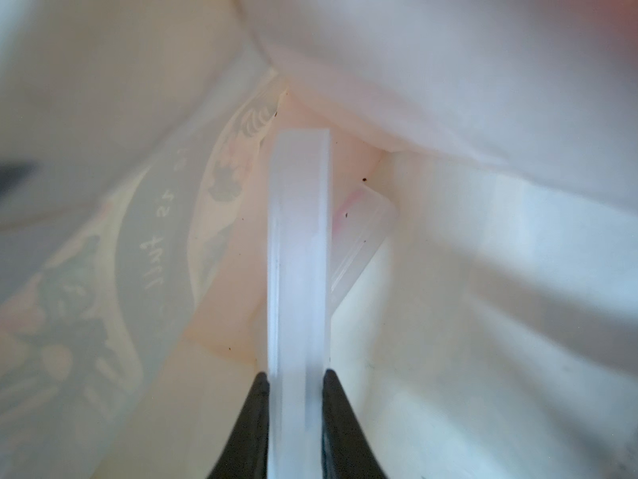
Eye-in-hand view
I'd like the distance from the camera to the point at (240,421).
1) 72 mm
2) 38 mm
1
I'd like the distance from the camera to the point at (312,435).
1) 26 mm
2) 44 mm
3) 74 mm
3
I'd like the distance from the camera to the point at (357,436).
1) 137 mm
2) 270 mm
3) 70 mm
3
